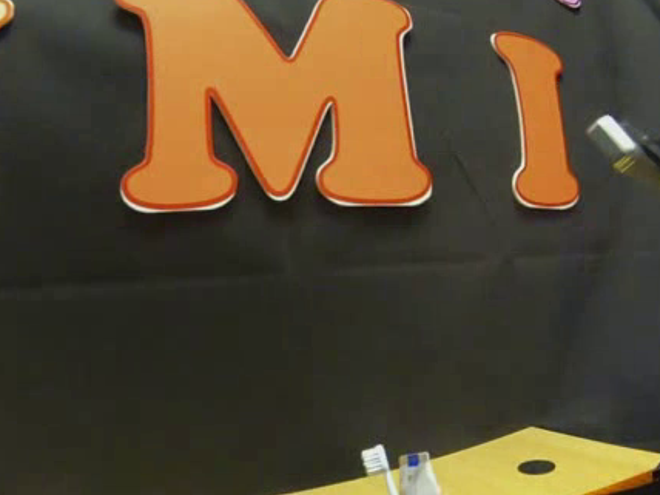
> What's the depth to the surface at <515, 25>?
approximately 73.0cm
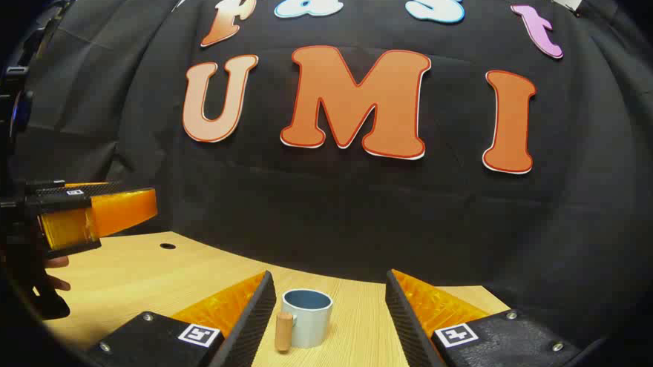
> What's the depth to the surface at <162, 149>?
approximately 73.0cm
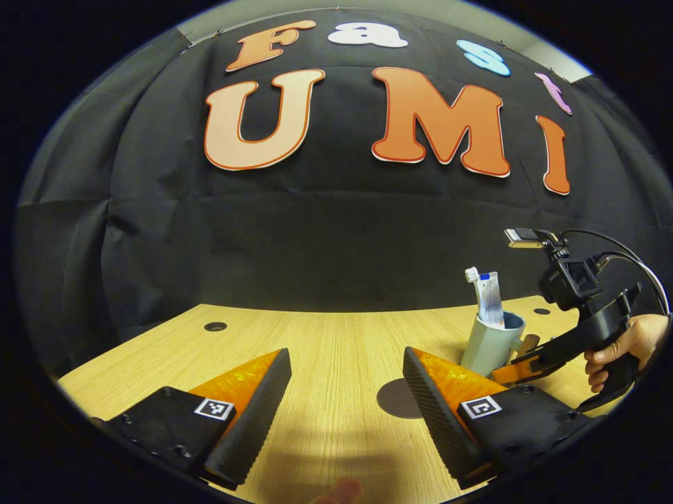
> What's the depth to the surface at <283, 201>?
approximately 48.9cm
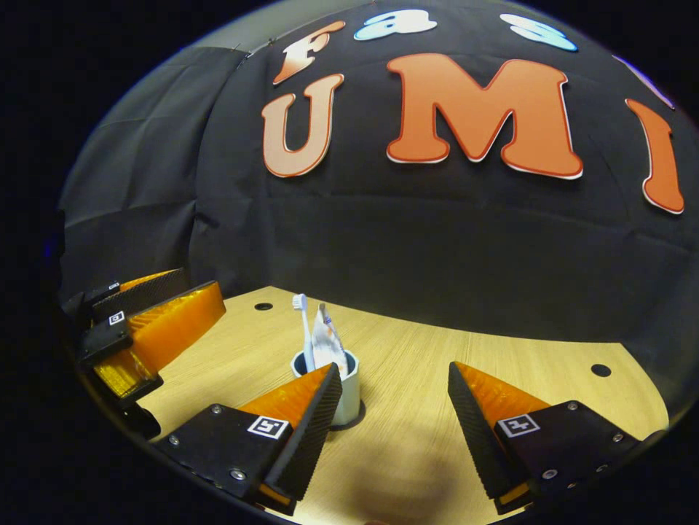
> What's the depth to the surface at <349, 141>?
approximately 44.0cm
